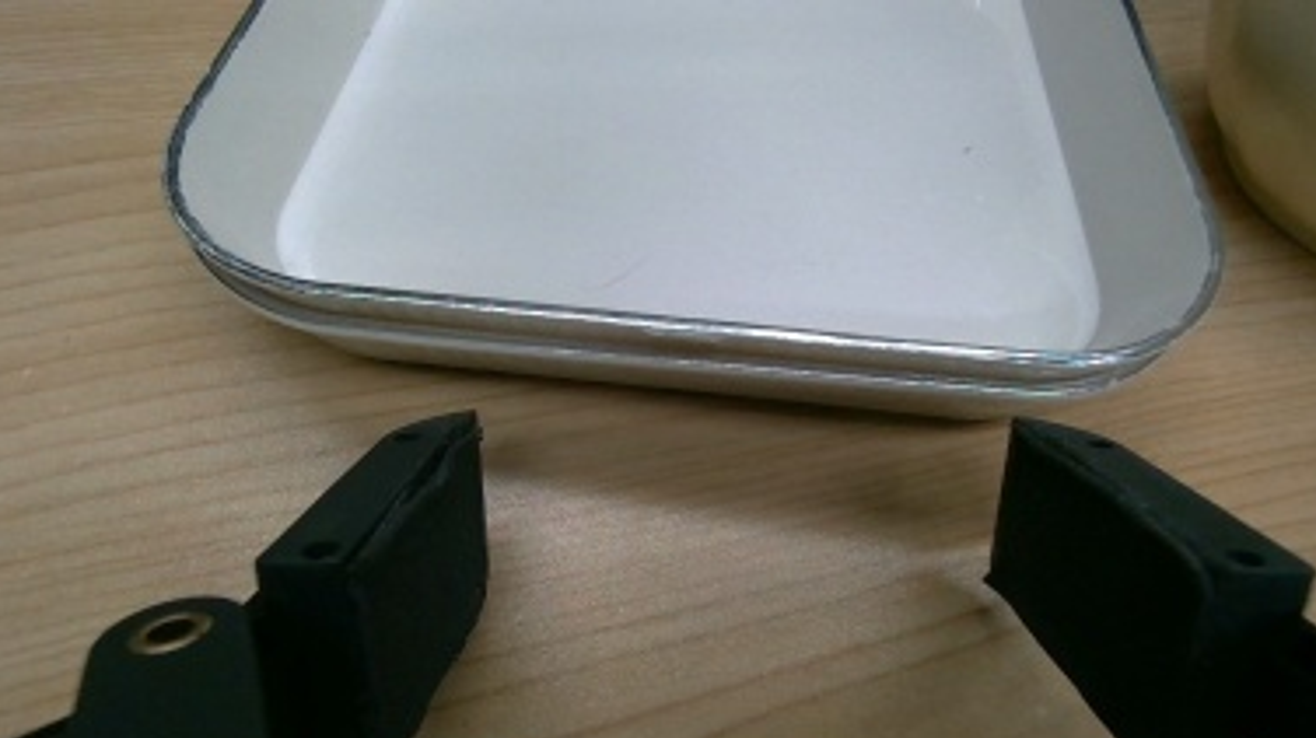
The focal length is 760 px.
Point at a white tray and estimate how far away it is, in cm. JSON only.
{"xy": [845, 201], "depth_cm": 13.6}
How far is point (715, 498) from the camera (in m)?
0.11
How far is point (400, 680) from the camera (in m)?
0.07
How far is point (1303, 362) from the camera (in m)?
0.13
